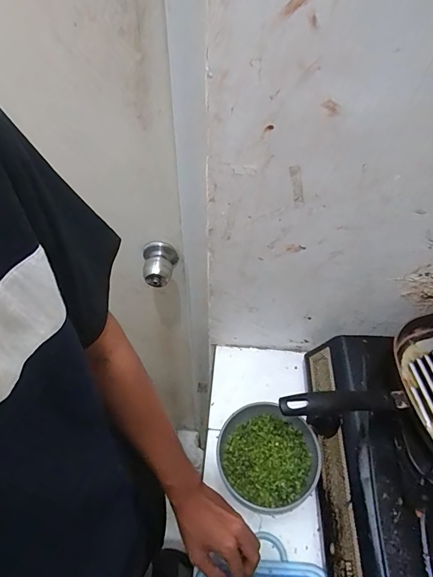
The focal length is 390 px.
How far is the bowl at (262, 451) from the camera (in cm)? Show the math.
Endpoints: (268, 403), (268, 515)
Actual span: about 18.4 cm
Apparent span = 515 - 403 = 112 px
Depth = focal length * actual span / apparent span = 390 * 18.4 / 112 = 64.1 cm
